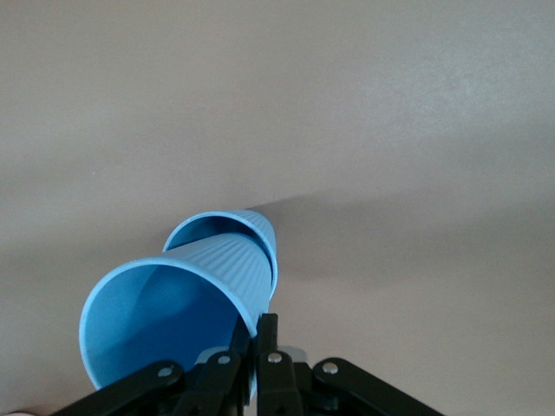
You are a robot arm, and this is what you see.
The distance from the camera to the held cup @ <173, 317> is 20.3 centimeters.
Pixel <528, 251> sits 31.0 centimeters from the camera.
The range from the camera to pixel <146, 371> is 10.9 centimeters.
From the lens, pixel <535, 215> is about 30.5 centimeters away.
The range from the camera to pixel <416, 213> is 31.6 centimeters.
